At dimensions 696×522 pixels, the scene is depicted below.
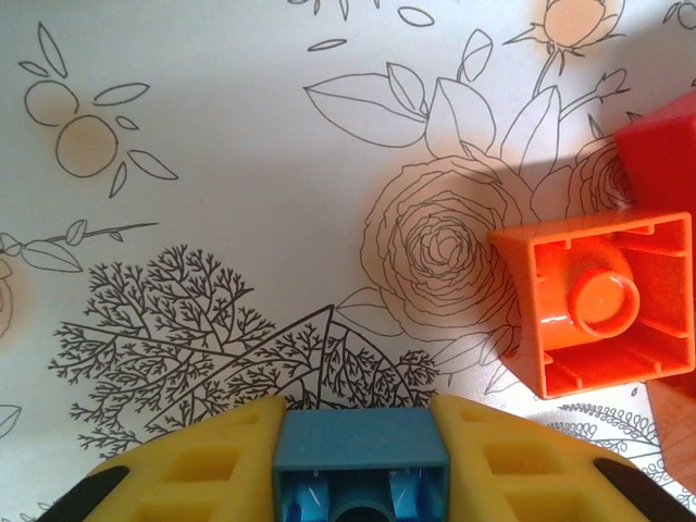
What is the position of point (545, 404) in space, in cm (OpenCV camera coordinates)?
(4.7, 3.4, 10.1)

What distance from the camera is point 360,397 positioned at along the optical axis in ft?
0.319

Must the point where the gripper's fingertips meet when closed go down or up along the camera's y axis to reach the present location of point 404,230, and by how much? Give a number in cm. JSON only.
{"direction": "up", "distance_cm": 4.1}

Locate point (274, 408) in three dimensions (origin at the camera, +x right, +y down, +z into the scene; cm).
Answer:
(-1.5, 2.9, 8.5)

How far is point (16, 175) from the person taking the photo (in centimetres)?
8.4

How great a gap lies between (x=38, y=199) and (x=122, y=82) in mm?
29

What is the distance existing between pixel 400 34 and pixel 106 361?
93 millimetres

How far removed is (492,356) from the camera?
98mm

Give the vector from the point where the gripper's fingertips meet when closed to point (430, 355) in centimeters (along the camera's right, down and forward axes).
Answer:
(1.6, -1.3, 0.3)

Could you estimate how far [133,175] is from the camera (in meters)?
0.086

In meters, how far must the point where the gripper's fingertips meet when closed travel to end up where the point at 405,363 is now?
0.015

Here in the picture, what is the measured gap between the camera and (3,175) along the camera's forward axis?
84 mm

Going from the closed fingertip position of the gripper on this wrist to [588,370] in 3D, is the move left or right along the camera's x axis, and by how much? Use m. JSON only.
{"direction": "right", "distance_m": 0.046}

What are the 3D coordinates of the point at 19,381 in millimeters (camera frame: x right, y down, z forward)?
(-72, 26, 90)

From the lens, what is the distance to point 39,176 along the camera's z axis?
8.4 centimetres

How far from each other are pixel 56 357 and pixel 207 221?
0.145 ft

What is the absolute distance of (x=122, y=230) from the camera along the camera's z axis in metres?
0.087

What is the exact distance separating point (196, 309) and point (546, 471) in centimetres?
7.3

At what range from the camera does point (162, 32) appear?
82 millimetres

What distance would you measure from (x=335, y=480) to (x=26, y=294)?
7.4cm

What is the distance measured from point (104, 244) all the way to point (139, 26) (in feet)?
0.143

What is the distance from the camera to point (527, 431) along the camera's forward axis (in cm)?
7.3
